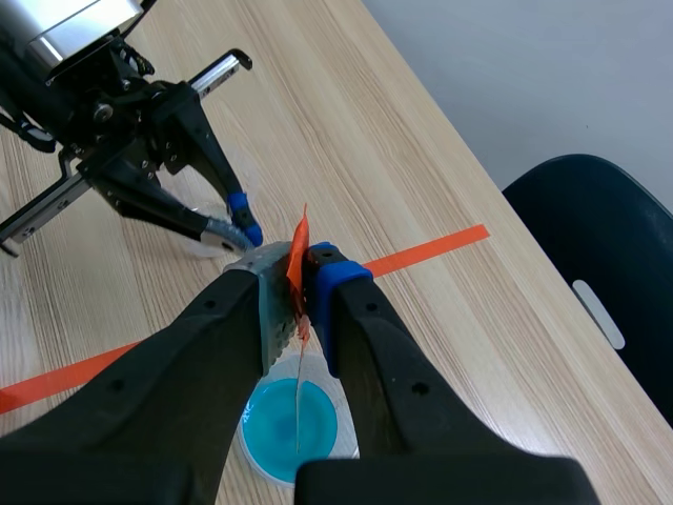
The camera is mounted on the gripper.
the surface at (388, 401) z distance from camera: 6.4 cm
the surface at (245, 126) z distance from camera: 53.0 cm
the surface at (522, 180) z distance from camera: 62.3 cm
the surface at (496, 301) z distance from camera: 49.6 cm
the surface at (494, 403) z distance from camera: 43.3 cm
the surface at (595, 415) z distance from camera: 45.5 cm
